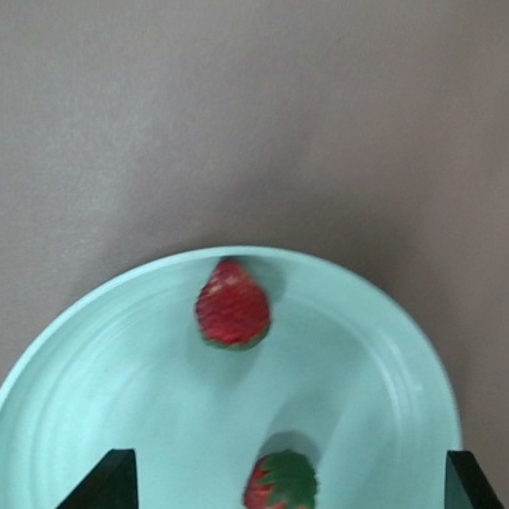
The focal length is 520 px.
Query: Suppose the image were accidentally flipped left-to-right. On which side of centre would the pale mint-green plate at (344,383) then be, left or right?
Result: left
Query: If this picture were projected onto a translucent screen, which side would the pale mint-green plate at (344,383) be on for someone watching from behind it: left or right?
Result: left
